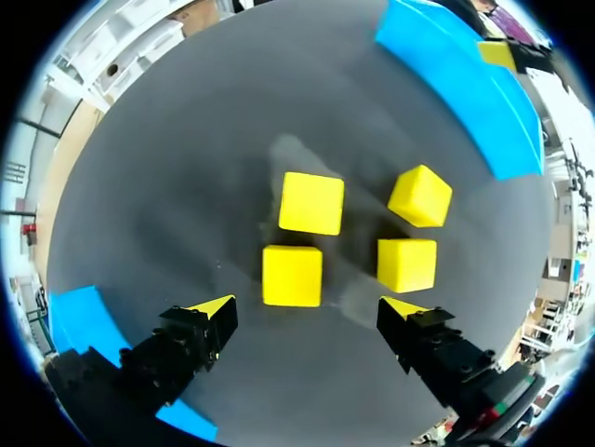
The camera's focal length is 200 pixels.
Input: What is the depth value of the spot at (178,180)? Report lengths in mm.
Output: 123
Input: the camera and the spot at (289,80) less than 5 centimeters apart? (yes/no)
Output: No
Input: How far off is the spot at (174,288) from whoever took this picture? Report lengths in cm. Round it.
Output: 12
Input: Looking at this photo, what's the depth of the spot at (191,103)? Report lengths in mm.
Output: 123
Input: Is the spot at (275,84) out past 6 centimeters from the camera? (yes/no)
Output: Yes
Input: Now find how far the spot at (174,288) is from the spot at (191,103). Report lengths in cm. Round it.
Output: 15
